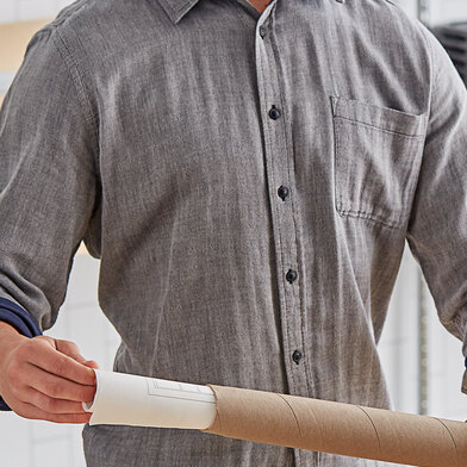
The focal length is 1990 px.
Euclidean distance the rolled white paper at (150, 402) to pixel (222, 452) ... 33 centimetres
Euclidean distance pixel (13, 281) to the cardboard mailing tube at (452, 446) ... 52 centimetres
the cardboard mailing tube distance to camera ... 210 centimetres
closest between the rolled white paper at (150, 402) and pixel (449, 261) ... the rolled white paper at (150, 402)
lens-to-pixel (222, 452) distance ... 229 centimetres
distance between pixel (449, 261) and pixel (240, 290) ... 28 centimetres
